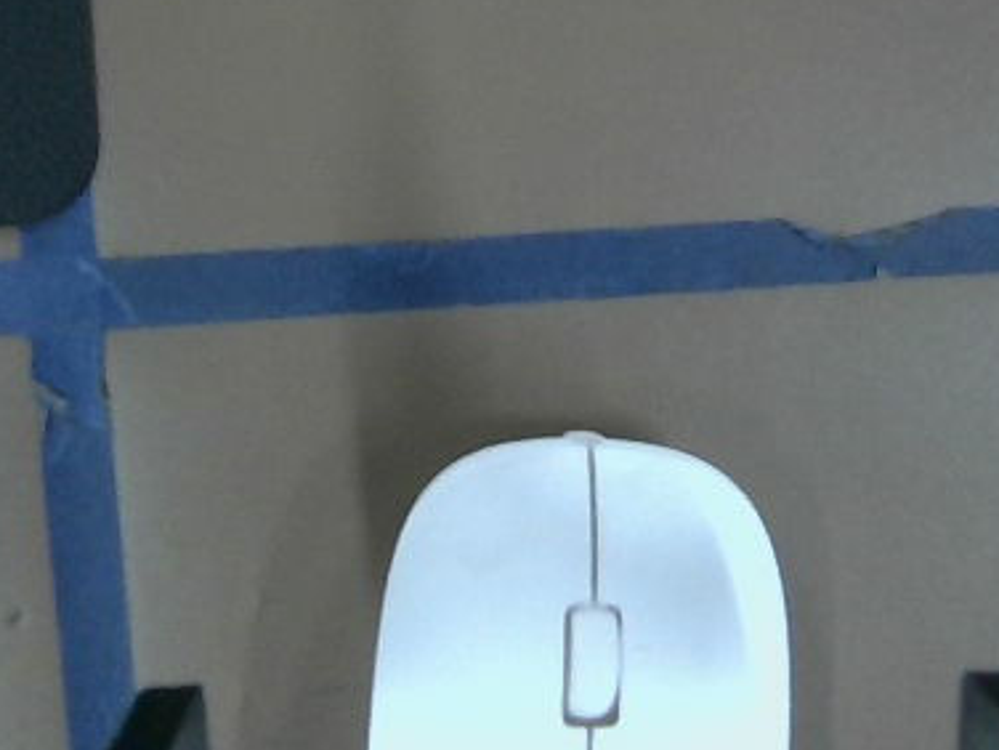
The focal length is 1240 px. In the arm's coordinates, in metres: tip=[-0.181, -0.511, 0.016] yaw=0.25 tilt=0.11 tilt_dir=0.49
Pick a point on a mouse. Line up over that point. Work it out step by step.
Mouse: at (580, 727)
Where the gripper would land: (569, 691)
Offset right in the image ≈ 0.002 m
Offset up in the image ≈ -0.005 m
Image right, in the arm's axes = (cos(yaw), sin(yaw)) = (cos(0.25), sin(0.25)) = (0.969, 0.247)
Image up, in the arm's axes = (-sin(yaw), cos(yaw)) = (-0.247, 0.969)
Move = offset right × image right + offset up × image up = 0.002 × (0.969, 0.247) + (-0.005) × (-0.247, 0.969) = (0.003, -0.004) m
New position = tip + move = (-0.181, -0.511) + (0.003, -0.004) = (-0.178, -0.515) m
Distance to move = √(0.003² + (-0.004)²) = 0.005 m
Lined up before moving (within 0.02 m)? 0.005 < 0.02, so yes
